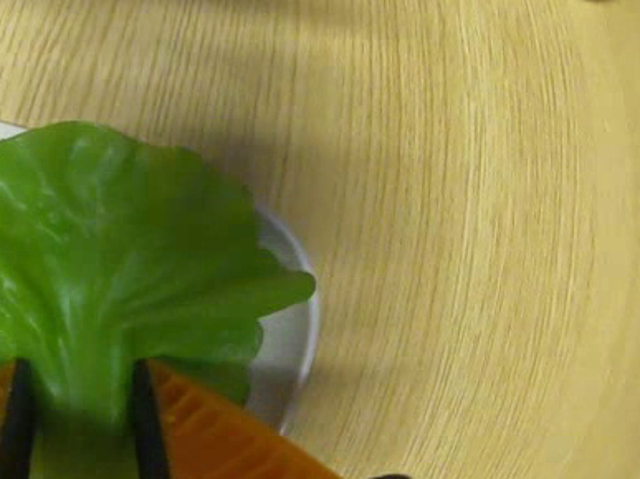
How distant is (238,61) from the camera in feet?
0.603

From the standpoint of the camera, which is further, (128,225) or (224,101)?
(224,101)

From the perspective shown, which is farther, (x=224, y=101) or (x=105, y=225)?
(x=224, y=101)

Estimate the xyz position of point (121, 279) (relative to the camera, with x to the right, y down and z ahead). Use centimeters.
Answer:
(-5.1, 1.3, 13.6)

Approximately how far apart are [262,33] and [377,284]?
11.3 cm

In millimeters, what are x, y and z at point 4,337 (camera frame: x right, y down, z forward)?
(-81, 33, 126)

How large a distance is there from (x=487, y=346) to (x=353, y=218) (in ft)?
0.289

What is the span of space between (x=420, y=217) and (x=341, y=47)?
79 mm

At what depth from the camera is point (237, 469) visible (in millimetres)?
102

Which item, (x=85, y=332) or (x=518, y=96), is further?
(x=518, y=96)

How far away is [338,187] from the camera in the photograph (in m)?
0.194

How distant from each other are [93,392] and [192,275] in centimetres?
4.5

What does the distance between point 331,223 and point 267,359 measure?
0.187 ft

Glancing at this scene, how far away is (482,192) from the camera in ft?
0.720

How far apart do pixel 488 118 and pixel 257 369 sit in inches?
5.79

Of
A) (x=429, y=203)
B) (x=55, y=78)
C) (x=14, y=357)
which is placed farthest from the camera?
(x=429, y=203)

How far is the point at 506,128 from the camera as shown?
0.227 m

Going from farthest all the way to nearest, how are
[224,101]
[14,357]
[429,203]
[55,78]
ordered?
1. [429,203]
2. [224,101]
3. [55,78]
4. [14,357]

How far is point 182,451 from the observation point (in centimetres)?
10.5

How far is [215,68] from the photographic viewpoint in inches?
7.11

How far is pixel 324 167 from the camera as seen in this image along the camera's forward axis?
0.193m

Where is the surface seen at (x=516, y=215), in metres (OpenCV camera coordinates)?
(0.087, -0.008, 0.226)

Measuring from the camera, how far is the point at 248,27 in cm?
18.6
